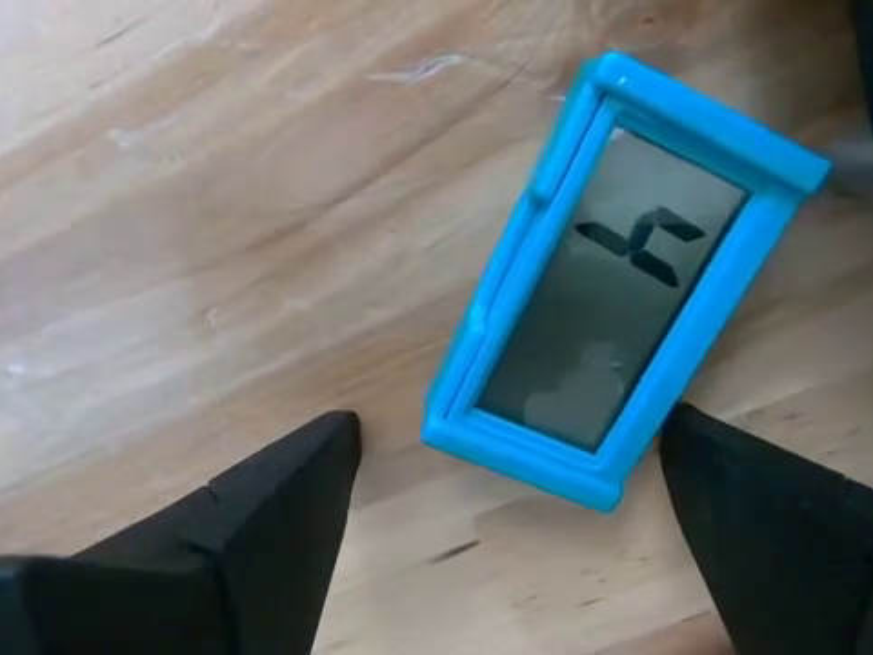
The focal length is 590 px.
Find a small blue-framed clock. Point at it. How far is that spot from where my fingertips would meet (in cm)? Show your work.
Where the fingertips would meet: pixel (518, 427), depth ~ 10.9 cm
Small blue-framed clock: pixel (670, 188), depth ~ 8.4 cm
Ahead = object depth - fingertip depth = 8.4 - 10.9 = -2.5 cm
Right of the fingertips ~ 1.9 cm
Down from the fingertips ~ -3.8 cm
Total distance = sqrt(ahead**2 + right**2 + down**2) = sqrt((-2.5)**2 + 1.9**2 + (-3.8)**2) = 4.9 cm
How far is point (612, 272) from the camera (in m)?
0.089
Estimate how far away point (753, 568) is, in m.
0.079
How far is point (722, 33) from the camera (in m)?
0.084
